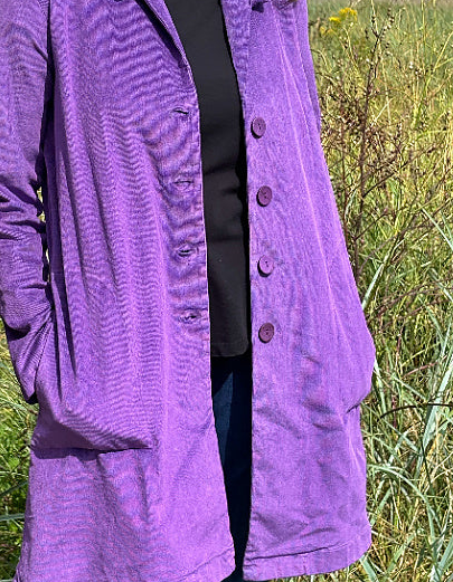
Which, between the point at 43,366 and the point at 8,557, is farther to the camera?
the point at 8,557

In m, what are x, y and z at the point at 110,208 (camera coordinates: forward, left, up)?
(1.70, 0.18, 0.13)

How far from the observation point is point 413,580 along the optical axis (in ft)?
8.39

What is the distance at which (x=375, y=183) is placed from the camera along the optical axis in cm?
332

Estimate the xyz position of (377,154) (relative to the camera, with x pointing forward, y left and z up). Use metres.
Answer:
(3.37, -0.46, 0.41)

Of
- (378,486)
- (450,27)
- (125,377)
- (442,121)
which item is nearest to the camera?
(125,377)

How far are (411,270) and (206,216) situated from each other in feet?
5.15

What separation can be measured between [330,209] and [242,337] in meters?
0.31

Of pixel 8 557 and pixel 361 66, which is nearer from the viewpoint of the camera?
pixel 8 557

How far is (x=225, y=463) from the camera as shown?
1931 millimetres

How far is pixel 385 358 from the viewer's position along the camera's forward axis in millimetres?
3120

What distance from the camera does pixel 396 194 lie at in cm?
374

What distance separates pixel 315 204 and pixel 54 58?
525 millimetres

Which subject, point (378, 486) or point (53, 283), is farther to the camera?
point (378, 486)

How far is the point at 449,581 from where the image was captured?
2.50 meters

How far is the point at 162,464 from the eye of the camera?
1.70m

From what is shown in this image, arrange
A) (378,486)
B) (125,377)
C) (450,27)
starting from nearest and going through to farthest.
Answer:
(125,377)
(378,486)
(450,27)

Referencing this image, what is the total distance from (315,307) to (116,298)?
35cm

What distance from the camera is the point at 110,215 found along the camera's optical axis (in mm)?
1703

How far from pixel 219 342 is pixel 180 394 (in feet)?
0.40

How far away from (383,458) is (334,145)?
1.28 metres

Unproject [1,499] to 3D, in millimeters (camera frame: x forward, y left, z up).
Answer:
(3229, 650, -604)

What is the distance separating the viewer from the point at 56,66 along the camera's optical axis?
1.71 metres
